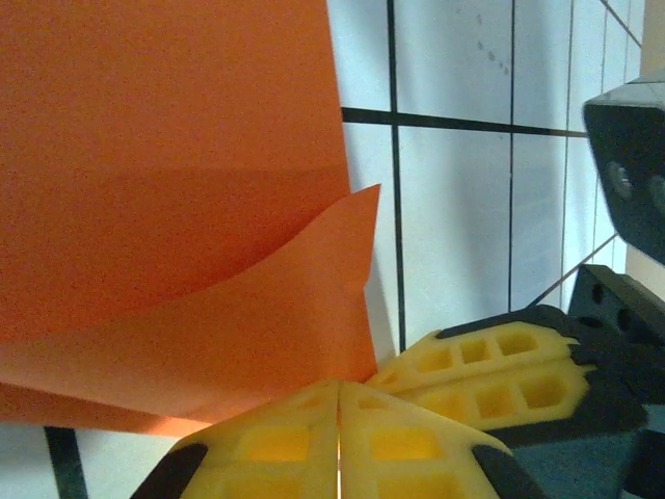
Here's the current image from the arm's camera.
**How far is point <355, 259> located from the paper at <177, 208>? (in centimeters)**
5.3 cm

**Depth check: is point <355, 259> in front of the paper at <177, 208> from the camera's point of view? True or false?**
false

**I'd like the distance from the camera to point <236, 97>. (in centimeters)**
8.5 cm

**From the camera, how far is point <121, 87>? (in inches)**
2.7 in

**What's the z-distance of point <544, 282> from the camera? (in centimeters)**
25.9 cm

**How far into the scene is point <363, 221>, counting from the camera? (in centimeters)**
11.6 cm

